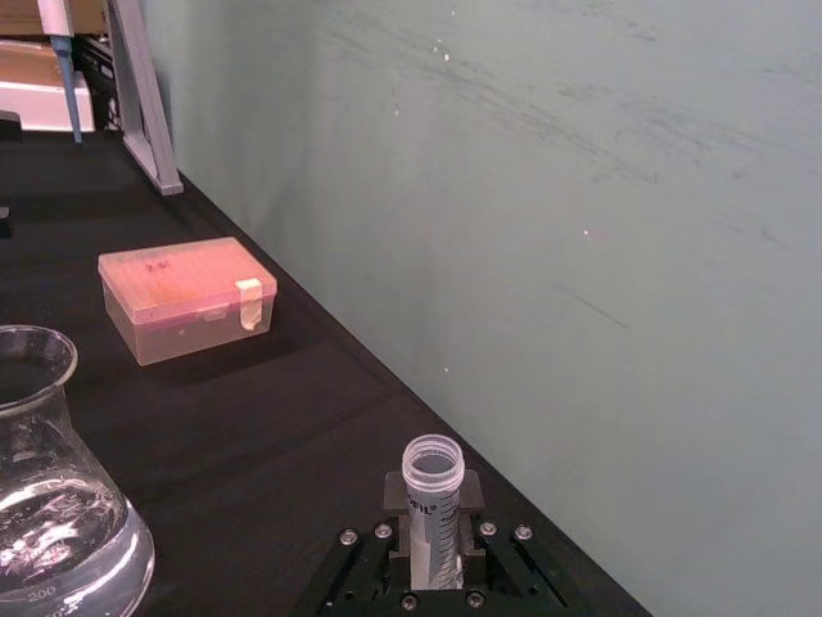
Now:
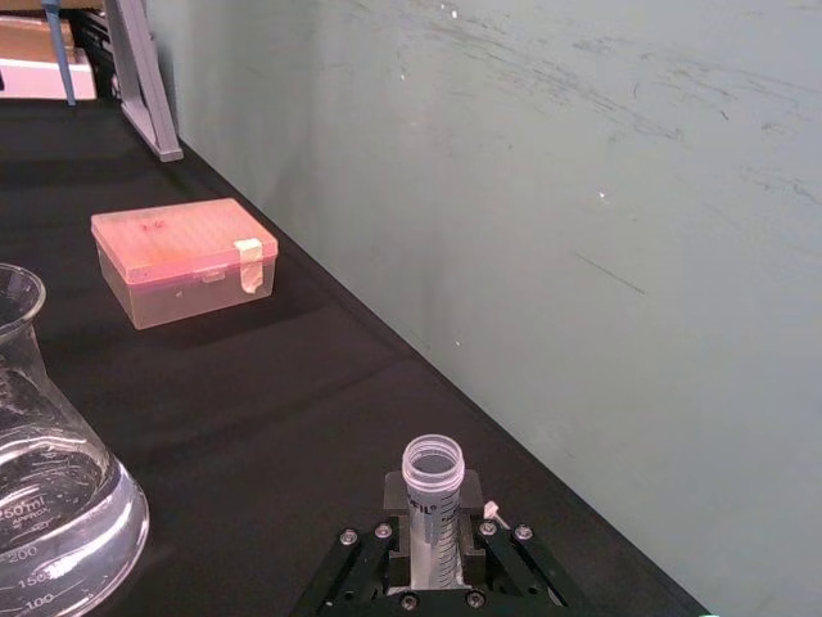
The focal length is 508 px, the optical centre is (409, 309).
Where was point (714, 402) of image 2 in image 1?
[693, 433]
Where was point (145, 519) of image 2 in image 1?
[151, 556]
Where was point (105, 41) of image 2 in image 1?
[105, 67]
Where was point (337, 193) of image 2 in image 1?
[330, 221]
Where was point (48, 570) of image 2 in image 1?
[63, 606]
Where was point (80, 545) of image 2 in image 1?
[91, 582]
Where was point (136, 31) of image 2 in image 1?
[143, 73]
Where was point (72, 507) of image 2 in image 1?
[89, 547]
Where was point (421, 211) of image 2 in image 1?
[413, 241]
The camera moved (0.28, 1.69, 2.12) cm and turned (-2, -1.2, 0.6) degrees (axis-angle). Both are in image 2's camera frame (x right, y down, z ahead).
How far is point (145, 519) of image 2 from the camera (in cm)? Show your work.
In image 1: (151, 556)
Lens distortion: small
With the camera's turn undone = (151, 556) rotated by (2, 1.2, -0.6) degrees = (171, 535)
Shift in x = 171 - 145 = 26 px
Pixels from centre = 171 - 409 = -238 px
Depth = (focal length * move right - pixels from centre * move ahead) / shift = (508 * 0.28 - (-238) * 2.12) / 26 = (142.24 - (-504.56)) / 26 = 646.8 / 26 = 24.9 cm
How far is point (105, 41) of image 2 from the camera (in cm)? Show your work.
In image 1: (105, 67)
Lens distortion: small
With the camera's turn undone = (105, 67) rotated by (2, 1.2, -0.6) degrees = (112, 51)
Shift in y = 51 - 41 = 10 px
Pixels from centre = 51 - 309 = -258 px
Depth = (focal length * move down - pixels from centre * move ahead) / shift = (508 * 1.69 - (-258) * 2.12) / 10 = (858.52 - (-546.96)) / 10 = 1405.48 / 10 = 140.5 cm
